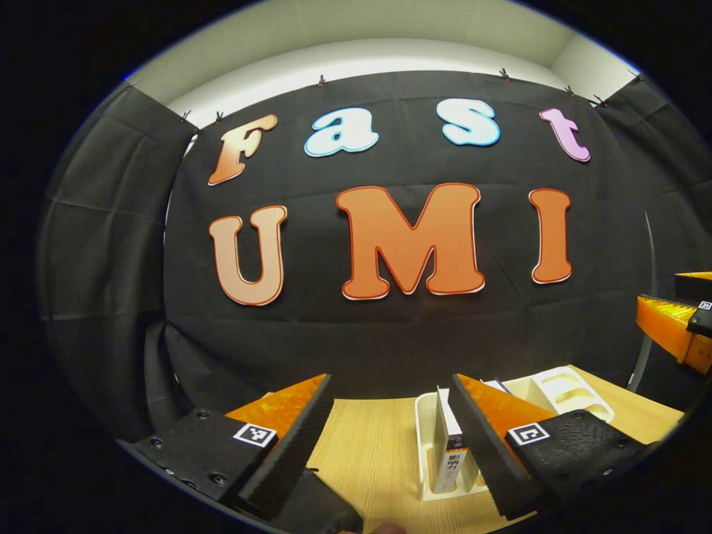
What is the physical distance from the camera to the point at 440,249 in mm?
575

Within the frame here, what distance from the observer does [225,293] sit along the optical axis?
738mm

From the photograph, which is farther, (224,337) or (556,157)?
(224,337)

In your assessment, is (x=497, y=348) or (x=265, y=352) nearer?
(x=497, y=348)

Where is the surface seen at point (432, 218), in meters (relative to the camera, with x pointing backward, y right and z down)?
(-0.579, 0.196, -0.145)

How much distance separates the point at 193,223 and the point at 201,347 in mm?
559

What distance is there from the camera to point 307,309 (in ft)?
2.167

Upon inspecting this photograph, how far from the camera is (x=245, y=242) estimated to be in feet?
2.316

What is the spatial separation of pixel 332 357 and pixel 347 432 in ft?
0.861

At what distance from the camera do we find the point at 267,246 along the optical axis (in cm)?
67.7

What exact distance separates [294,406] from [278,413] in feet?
0.036

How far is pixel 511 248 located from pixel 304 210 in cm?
58.8

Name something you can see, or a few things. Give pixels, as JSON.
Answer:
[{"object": "light wooden table", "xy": [372, 452]}]

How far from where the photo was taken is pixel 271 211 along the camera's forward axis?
0.667 meters

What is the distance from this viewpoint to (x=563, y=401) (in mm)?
245

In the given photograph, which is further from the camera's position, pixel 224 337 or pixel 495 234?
pixel 224 337

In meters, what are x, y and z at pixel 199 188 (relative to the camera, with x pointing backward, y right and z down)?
(-0.762, -0.650, -0.361)

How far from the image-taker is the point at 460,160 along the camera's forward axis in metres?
0.574
